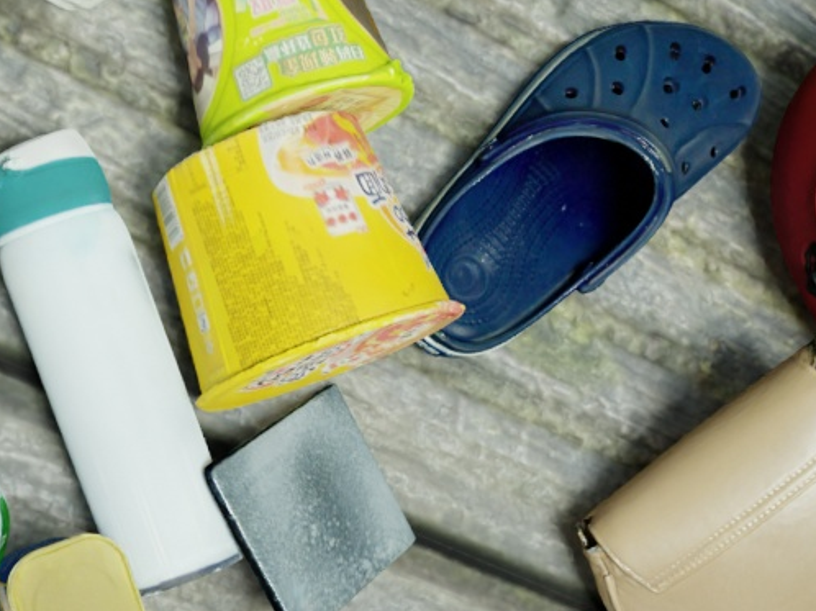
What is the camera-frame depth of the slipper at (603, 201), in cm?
80.6
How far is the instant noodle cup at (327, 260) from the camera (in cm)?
73.4
